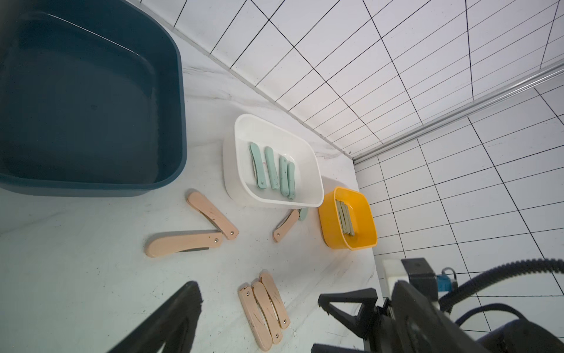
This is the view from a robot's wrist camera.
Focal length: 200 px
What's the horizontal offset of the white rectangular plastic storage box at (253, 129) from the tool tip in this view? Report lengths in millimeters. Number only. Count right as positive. -79
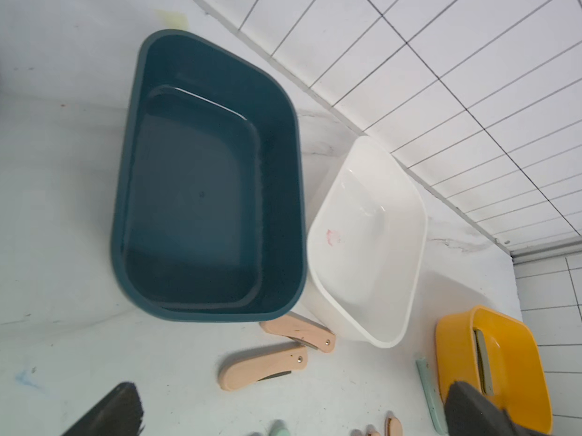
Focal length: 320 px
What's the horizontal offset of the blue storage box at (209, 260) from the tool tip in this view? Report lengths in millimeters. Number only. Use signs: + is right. -74
